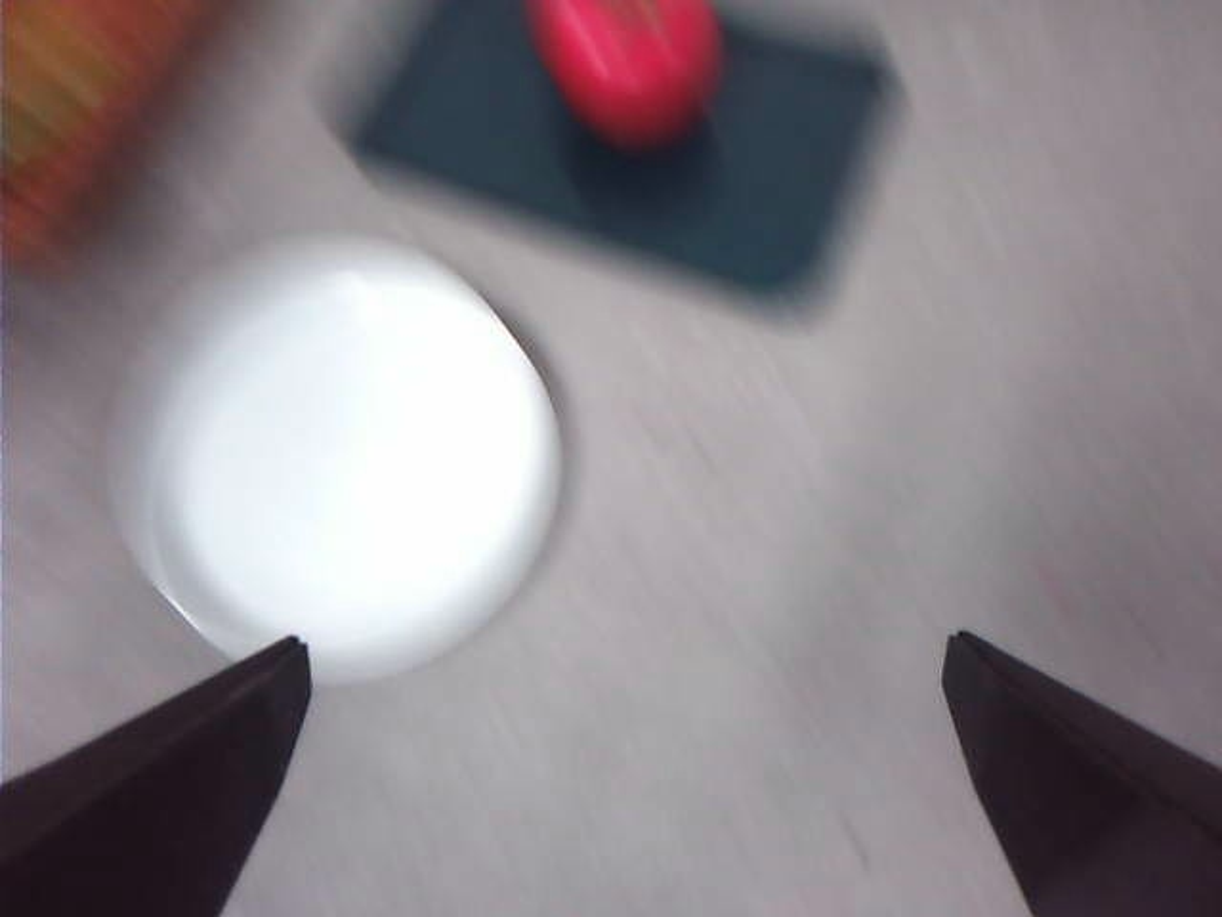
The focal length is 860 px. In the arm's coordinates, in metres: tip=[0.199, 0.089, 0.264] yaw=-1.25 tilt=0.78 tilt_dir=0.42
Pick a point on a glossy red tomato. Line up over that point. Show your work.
Glossy red tomato: at (634, 65)
Spot straight below the gripper: (681, 769)
Gap right in the image ≈ -0.015 m
Gap up in the image ≈ 0.301 m
Image right, in the arm's axes = (cos(yaw), sin(yaw)) = (cos(-1.25), sin(-1.25)) = (0.315, -0.949)
Image up, in the arm's axes = (-sin(yaw), cos(yaw)) = (0.949, 0.315)
Move = gap right × image right + gap up × image up = -0.015 × (0.315, -0.949) + 0.301 × (0.949, 0.315) = (0.281, 0.109) m
Target = tip + move = (0.199, 0.089) + (0.281, 0.109) = (0.480, 0.198) m
Length of the move = √(0.281² + 0.109²) = 0.301 m
Lined up before moving (within 0.02 m)? 0.301 ≥ 0.02, so no
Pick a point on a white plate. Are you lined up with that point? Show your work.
White plate: at (337, 463)
Spot straight below the gripper: (681, 769)
Gap right in the image ≈ -0.156 m
Gap up in the image ≈ 0.131 m
Image right, in the arm's axes = (cos(yaw), sin(yaw)) = (cos(-1.25), sin(-1.25)) = (0.315, -0.949)
Image up, in the arm's axes = (-sin(yaw), cos(yaw)) = (0.949, 0.315)
Move = gap right × image right + gap up × image up = -0.156 × (0.315, -0.949) + 0.131 × (0.949, 0.315) = (0.075, 0.189) m
Target = tip + move = (0.199, 0.089) + (0.075, 0.189) = (0.274, 0.278) m
Length of the move = √(0.075² + 0.189²) = 0.203 m
Lined up (within 0.02 m)? 0.203 ≥ 0.02, so no
